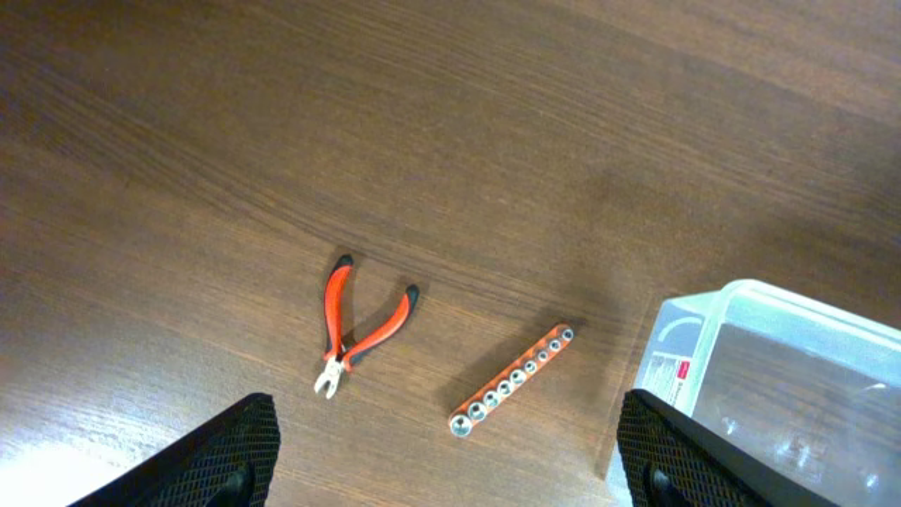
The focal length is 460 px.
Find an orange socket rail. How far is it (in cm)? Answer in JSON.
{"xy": [524, 368], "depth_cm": 36.1}
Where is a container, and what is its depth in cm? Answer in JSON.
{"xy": [767, 364], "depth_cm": 37.6}
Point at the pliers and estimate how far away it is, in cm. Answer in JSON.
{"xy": [342, 359], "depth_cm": 35.5}
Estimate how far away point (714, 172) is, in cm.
39.4
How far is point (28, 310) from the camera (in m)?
0.36
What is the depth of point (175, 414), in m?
0.35
